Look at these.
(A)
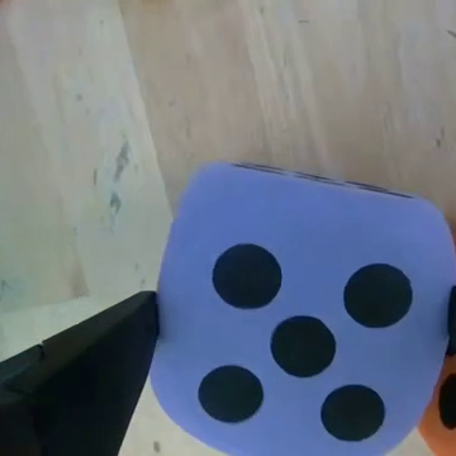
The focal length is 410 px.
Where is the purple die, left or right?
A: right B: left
A
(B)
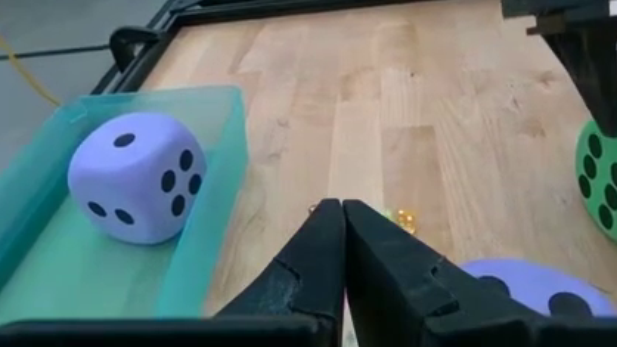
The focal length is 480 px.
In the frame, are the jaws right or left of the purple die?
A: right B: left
A
